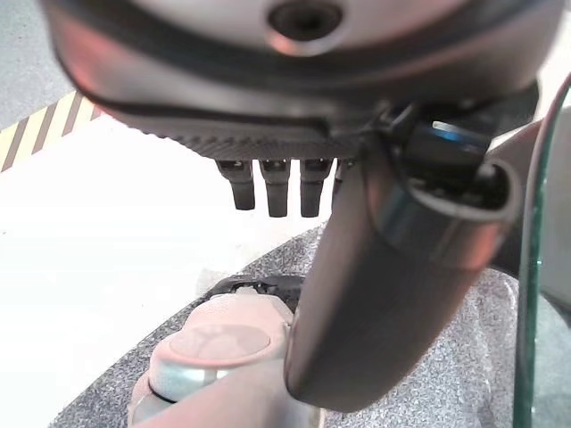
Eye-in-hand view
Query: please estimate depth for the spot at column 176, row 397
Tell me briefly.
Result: 0.140 metres or so.
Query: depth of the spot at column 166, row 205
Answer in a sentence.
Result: I'd estimate 0.504 metres.
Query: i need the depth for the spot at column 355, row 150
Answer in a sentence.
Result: I'd estimate 0.062 metres.
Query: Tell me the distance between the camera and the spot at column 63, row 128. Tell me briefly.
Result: Looks like 0.508 metres.
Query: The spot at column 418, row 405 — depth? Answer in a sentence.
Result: That's 0.479 metres.
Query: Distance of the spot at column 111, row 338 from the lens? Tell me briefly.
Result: Depth: 0.448 metres.
